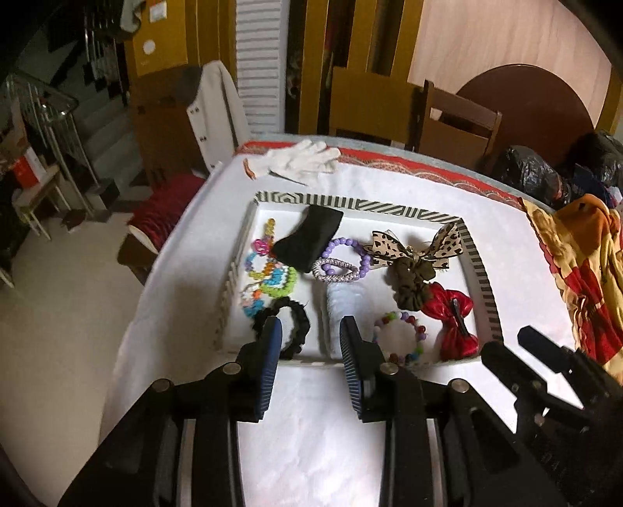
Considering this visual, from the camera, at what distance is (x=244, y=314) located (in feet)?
0.831

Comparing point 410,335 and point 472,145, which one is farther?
point 472,145

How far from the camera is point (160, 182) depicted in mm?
871

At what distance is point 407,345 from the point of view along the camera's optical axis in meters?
0.247

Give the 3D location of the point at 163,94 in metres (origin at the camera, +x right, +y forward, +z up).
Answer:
(-0.574, 0.619, 0.646)

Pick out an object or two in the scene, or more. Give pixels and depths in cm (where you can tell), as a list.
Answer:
- multicolour bead bracelet (416, 343)
- leopard bow (391, 245): 29.4 cm
- striped-rim tray (481, 268): 28.1 cm
- white glove (300, 160): 43.4 cm
- black scrunchie (300, 323): 24.6 cm
- red bow (453, 316): 25.4 cm

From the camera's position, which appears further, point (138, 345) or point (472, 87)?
point (472, 87)

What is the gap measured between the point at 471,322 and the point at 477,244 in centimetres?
16.8

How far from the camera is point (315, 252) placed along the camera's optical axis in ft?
0.925

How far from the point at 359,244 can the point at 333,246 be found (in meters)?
0.040

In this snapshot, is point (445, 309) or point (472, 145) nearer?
point (445, 309)

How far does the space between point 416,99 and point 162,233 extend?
3.533 ft

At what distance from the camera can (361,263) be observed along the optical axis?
0.308 metres

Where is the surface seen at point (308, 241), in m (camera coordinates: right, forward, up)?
(-0.005, 0.288, 0.025)

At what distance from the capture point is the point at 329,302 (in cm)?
23.5

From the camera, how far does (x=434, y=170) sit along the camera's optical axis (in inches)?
19.27

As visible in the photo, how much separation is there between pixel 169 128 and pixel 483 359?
1091mm

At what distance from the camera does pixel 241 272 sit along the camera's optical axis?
0.277 meters
